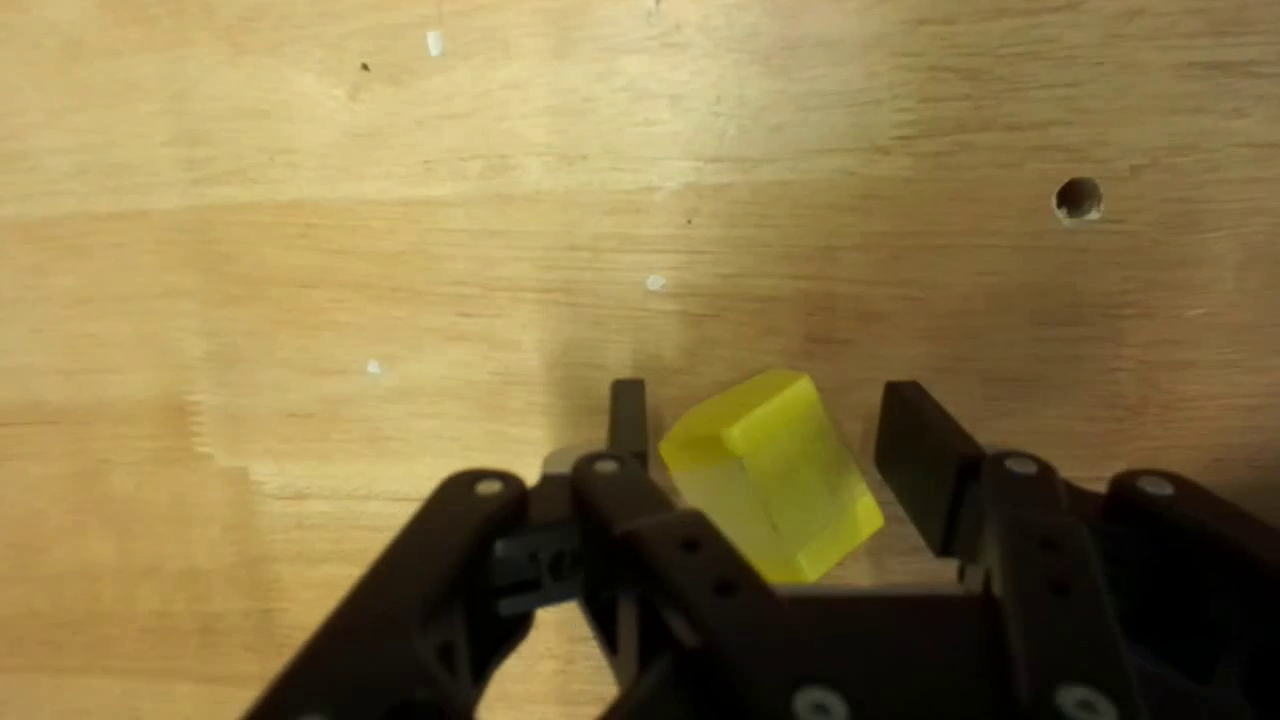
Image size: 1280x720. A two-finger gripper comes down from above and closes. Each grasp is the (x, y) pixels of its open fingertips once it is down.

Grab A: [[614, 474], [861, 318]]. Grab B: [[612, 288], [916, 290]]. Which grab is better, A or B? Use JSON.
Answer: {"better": "A", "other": "misses"}

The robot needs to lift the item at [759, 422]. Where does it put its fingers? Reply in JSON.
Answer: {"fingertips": [[628, 464], [918, 456]]}

